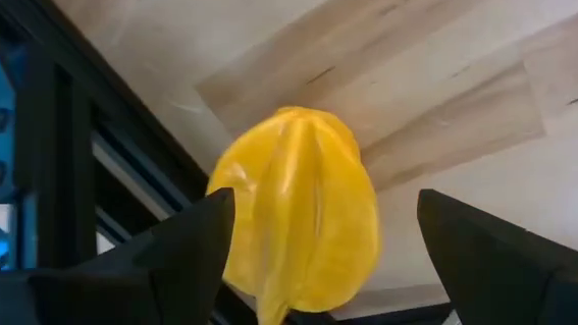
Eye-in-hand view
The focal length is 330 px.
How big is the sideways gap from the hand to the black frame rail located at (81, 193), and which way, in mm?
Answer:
98 mm to the left
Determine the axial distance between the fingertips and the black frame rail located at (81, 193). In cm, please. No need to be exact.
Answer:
2 cm
